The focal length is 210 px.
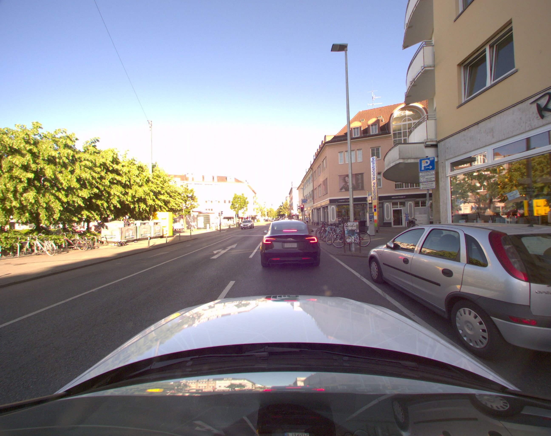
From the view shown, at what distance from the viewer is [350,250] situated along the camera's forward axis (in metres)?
8.75

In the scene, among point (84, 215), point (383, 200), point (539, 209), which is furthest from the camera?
point (383, 200)

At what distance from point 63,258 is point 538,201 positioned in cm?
1759

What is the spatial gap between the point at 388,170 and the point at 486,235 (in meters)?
9.00

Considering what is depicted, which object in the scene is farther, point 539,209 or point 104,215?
point 104,215

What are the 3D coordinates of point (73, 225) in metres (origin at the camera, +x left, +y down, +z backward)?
(12.18, 0.51, -12.19)

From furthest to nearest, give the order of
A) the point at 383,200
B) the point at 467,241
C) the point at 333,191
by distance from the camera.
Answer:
the point at 333,191, the point at 383,200, the point at 467,241

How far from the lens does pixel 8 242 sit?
9.60 meters

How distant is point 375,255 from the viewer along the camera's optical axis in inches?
184

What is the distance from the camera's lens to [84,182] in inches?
501

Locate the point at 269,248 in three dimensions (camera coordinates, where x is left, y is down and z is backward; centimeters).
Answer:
(27, 89, -580)

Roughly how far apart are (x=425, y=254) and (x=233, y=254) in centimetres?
715

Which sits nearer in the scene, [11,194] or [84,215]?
[11,194]

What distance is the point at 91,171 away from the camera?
41.5 feet

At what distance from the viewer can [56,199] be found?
435 inches

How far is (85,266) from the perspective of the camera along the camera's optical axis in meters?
8.12

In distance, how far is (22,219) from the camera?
9925 mm

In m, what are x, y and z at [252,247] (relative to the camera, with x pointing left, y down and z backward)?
(1.44, 1.60, -11.09)

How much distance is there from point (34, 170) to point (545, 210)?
19.4m

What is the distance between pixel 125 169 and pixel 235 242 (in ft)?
33.8

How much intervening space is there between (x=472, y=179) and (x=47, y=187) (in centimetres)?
2153

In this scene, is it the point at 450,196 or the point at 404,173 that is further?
the point at 404,173

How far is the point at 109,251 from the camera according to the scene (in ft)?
38.3
